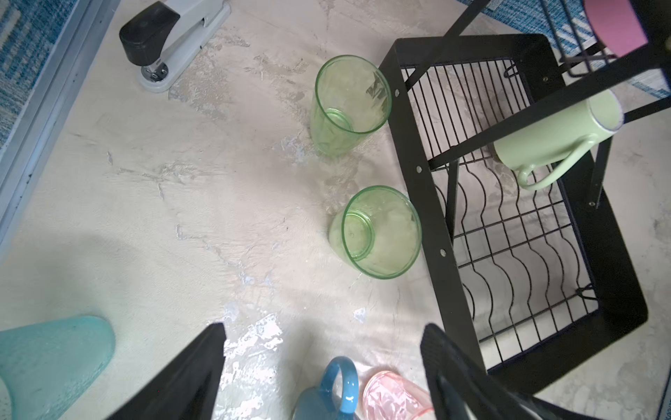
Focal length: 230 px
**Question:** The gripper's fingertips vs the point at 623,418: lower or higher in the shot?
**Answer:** higher

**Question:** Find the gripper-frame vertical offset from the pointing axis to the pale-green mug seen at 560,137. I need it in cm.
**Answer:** up: 2.6

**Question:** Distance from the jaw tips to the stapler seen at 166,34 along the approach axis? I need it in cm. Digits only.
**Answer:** 23.7

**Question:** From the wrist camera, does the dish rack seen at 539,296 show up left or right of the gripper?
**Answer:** right

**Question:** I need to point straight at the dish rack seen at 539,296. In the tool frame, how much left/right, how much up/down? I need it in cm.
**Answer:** right: 32.7, down: 19.0

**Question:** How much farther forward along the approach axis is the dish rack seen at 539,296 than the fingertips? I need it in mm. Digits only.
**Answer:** 195

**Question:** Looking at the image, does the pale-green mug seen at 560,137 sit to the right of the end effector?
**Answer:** yes

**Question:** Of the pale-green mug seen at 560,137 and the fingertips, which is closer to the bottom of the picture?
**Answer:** the fingertips

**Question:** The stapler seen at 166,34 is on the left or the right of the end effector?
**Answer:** left

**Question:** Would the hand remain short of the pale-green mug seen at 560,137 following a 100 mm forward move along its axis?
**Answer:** yes

